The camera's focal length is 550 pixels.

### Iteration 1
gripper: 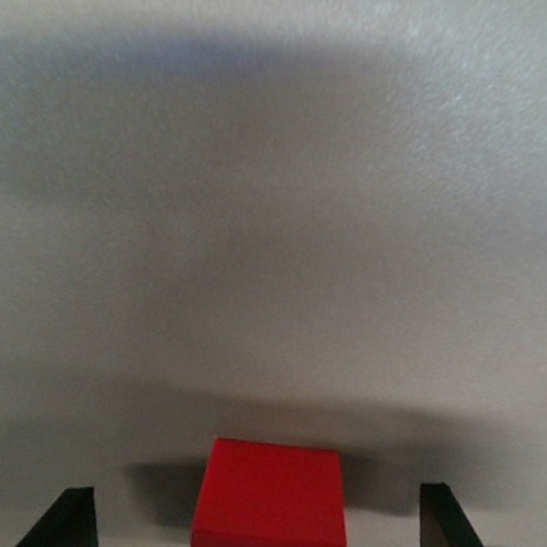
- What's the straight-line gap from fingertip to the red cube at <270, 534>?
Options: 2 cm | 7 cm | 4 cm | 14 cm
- 4 cm

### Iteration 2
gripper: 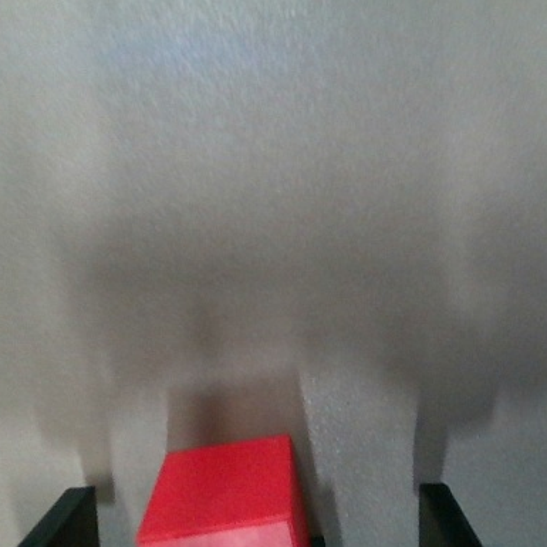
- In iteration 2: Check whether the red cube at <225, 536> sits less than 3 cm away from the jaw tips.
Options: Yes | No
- No
